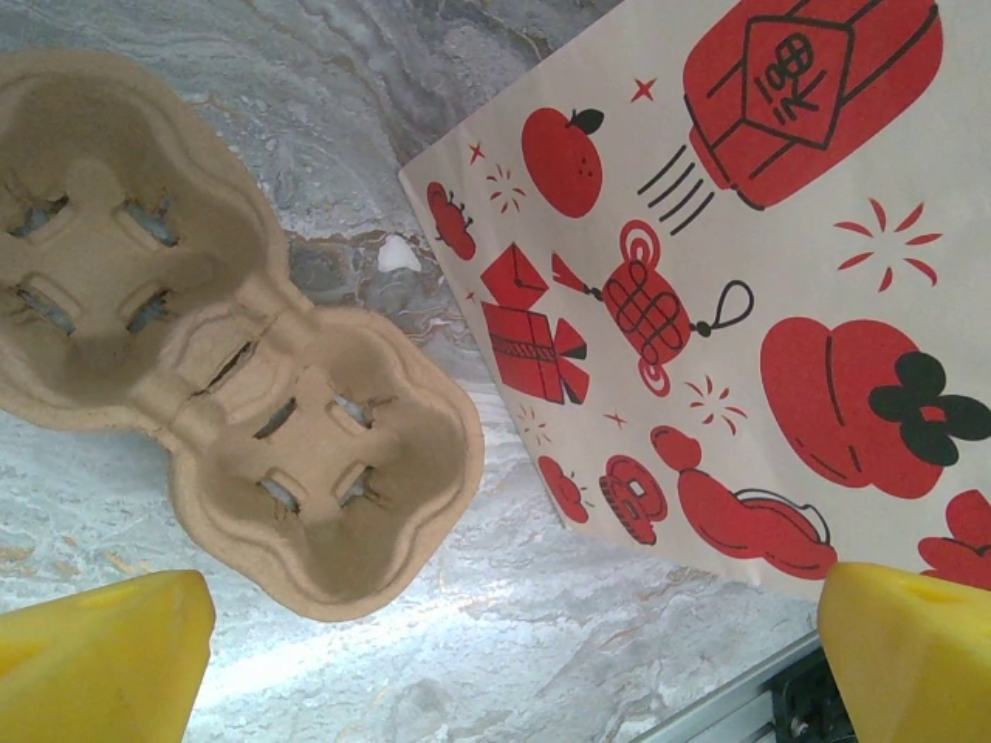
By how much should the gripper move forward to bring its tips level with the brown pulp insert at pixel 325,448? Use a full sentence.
Along the tool axis, the brown pulp insert at pixel 325,448 sits beyond the tool tip by 15.4 cm.
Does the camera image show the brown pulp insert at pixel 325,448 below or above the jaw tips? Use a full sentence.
In the camera image, the brown pulp insert at pixel 325,448 is above the jaw tips.
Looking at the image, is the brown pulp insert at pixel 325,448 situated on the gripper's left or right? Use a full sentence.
In this image, the brown pulp insert at pixel 325,448 sits on the gripper's left.
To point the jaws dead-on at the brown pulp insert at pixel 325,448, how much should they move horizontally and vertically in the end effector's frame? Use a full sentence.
Aligning the claw with the brown pulp insert at pixel 325,448 in gripper coordinates takes 8.0 cm left and 7.1 cm down.
